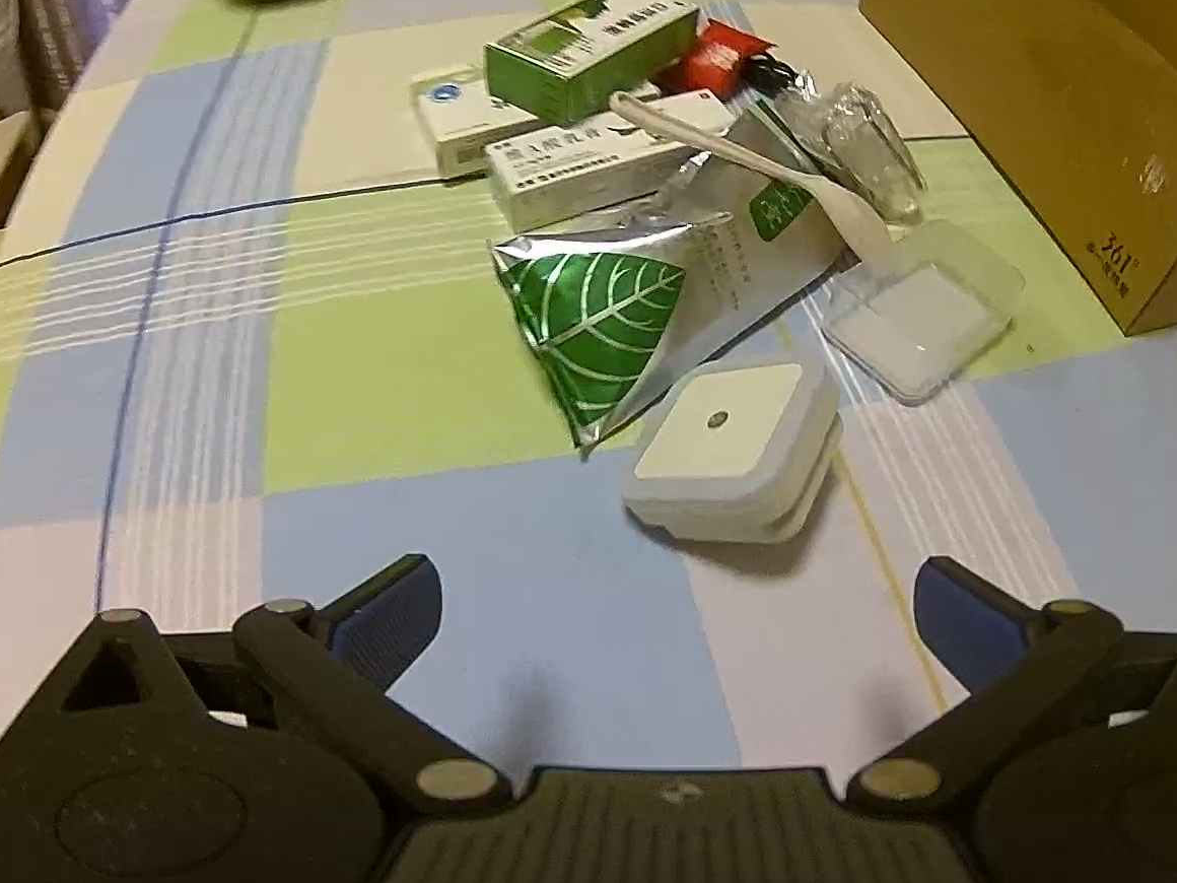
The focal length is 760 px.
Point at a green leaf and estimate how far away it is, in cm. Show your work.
Location: (595, 314)
Endpoints: (536, 354), (683, 280)
Span in the image = √((683 − 536)² + (354 − 280)²) = 165 px
Actual span ≈ 6.1 cm
Depth = focal length × actual span / span in the image = 760 × 6.1 / 165 = 28.1 cm
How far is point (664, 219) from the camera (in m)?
0.30
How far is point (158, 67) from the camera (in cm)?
41.0
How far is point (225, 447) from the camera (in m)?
0.26
